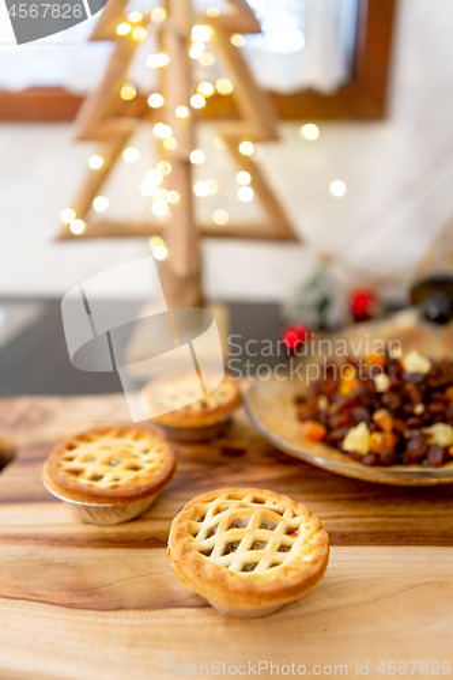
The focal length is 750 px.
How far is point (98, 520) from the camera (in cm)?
40.0
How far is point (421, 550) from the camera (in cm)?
38.2
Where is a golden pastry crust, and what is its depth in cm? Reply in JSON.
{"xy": [248, 547], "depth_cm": 34.5}
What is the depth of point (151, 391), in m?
0.494
